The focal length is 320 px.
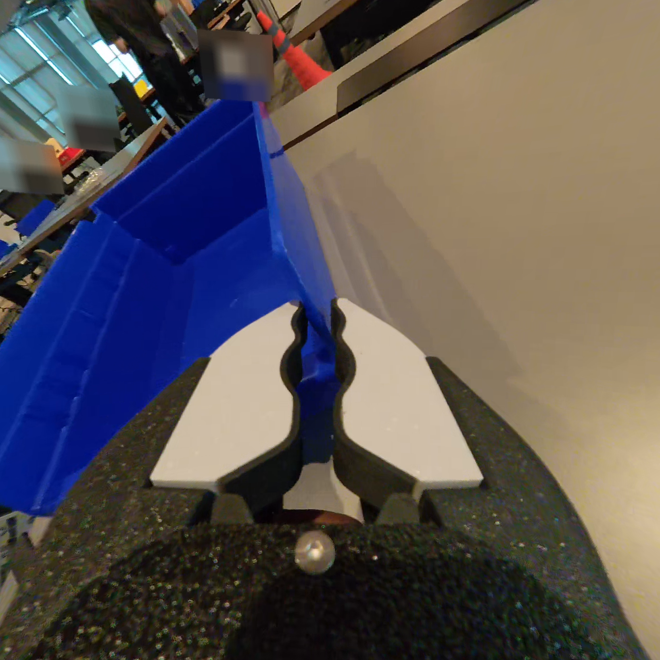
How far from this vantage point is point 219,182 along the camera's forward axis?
1.065 feet

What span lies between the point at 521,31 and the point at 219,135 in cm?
28.8

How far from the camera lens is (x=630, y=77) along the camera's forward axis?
0.210 meters

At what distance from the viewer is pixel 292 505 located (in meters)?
0.163

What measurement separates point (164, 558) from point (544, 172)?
25.2 centimetres

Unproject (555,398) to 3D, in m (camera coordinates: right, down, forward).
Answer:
(0.091, 0.028, 0.135)

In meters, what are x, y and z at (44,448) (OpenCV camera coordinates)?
(-0.170, 0.071, 0.186)

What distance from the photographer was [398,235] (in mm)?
234

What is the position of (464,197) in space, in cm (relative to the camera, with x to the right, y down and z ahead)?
(8.9, -8.9, 22.2)

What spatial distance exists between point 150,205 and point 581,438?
15.02 inches

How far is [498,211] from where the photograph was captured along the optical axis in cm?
20.2

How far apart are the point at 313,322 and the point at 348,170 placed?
0.816ft

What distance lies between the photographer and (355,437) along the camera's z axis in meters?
0.073

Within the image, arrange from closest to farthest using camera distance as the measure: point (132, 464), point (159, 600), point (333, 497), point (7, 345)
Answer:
point (159, 600) < point (132, 464) < point (333, 497) < point (7, 345)

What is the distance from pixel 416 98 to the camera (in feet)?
1.083

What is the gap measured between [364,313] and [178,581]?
0.090 m

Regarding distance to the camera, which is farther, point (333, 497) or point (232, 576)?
point (333, 497)

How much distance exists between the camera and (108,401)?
0.231m

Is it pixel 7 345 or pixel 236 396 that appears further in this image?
pixel 7 345

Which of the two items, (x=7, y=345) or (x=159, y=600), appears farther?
(x=7, y=345)

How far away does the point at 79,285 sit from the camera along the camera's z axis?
262 mm

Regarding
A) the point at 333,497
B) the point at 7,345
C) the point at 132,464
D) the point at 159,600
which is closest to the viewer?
the point at 159,600

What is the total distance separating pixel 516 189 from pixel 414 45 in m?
0.332
